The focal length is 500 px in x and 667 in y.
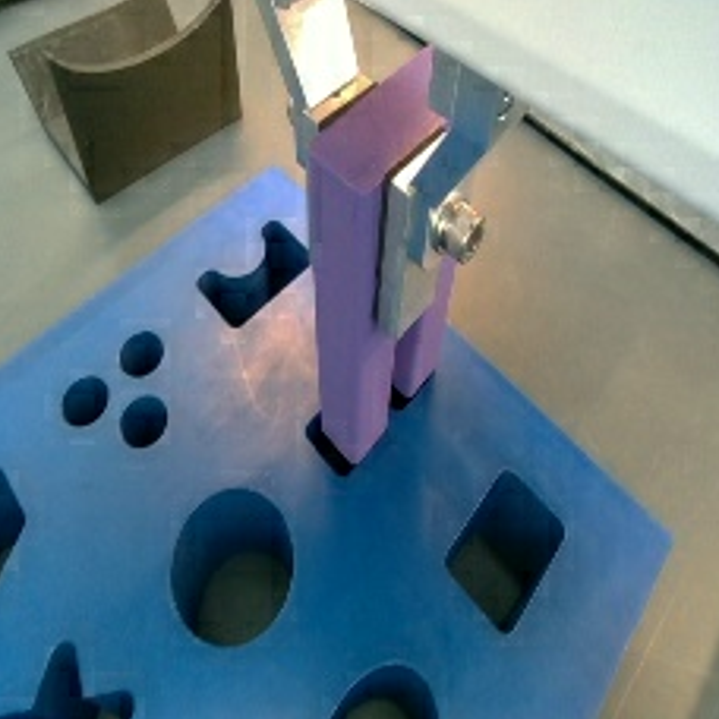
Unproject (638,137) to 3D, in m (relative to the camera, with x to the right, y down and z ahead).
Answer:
(0.037, -0.022, 0.067)

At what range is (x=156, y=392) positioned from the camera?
200mm

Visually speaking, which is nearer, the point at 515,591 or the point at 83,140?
the point at 515,591

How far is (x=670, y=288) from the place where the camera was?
323 millimetres

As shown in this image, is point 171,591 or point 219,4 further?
point 219,4

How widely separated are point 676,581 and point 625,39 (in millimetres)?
232

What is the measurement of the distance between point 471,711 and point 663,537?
0.09 meters

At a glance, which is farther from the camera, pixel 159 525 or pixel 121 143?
pixel 121 143

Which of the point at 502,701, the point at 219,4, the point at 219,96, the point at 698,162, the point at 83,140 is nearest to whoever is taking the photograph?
the point at 698,162

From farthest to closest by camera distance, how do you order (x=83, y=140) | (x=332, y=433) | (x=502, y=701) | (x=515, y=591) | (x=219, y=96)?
(x=219, y=96), (x=83, y=140), (x=515, y=591), (x=332, y=433), (x=502, y=701)

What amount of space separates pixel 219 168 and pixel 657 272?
30.0 centimetres

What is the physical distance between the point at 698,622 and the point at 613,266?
170 millimetres

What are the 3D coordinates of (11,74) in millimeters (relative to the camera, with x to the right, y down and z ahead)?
(-279, -172, 383)

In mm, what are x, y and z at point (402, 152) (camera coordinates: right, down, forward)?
(10, -38, 123)

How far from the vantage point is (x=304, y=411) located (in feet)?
0.67

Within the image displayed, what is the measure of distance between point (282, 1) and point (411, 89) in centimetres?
3.8

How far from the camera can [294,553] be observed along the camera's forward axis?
0.575 feet

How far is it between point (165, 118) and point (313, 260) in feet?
0.80

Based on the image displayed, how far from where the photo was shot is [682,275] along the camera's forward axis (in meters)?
0.33

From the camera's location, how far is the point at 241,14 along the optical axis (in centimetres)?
44.8

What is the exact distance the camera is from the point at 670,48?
2.48 inches

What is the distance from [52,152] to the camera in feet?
1.12

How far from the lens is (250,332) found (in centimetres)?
21.9
